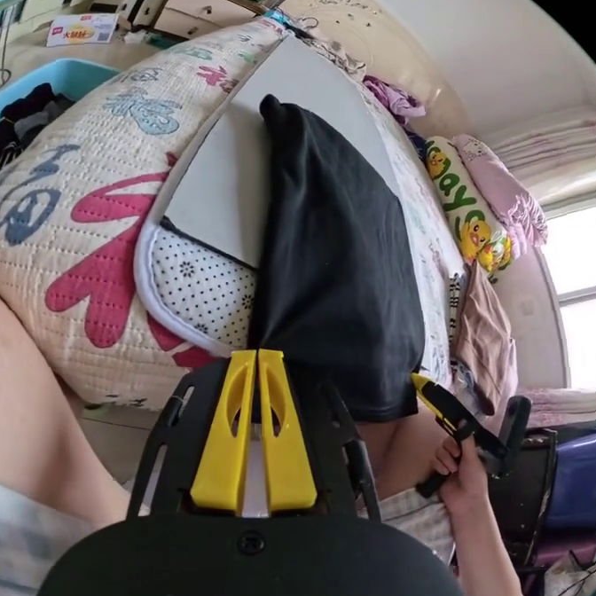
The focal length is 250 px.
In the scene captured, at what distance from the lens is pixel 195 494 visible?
0.05m

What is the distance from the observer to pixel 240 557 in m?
0.03

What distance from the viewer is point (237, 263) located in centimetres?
20.4

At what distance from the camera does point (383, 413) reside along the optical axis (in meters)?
0.28

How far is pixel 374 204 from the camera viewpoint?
368 mm

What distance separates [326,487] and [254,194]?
0.24 metres

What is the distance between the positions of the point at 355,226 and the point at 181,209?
0.591ft

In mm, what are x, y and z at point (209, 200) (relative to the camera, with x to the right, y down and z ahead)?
(-72, -86, 199)

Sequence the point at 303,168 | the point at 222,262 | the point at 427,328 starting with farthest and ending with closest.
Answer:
the point at 427,328 > the point at 303,168 > the point at 222,262

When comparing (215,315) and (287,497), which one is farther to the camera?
(215,315)

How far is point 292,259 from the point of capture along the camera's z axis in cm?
22.2

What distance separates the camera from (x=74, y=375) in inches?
5.85

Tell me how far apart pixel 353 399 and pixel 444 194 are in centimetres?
167.3

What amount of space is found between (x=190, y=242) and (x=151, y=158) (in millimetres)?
102

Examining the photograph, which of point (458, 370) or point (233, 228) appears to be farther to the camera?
point (458, 370)

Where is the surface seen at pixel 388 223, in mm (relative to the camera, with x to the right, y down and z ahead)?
(152, -127, 403)

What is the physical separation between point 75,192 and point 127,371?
149 mm

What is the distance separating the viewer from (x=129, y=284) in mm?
147

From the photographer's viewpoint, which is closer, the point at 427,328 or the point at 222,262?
the point at 222,262

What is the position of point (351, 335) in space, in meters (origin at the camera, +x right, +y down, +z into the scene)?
(0.055, 0.037, 0.249)

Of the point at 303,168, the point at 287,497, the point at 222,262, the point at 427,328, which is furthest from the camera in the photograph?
the point at 427,328

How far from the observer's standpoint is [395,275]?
14.58 inches

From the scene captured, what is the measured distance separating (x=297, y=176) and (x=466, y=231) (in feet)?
4.87
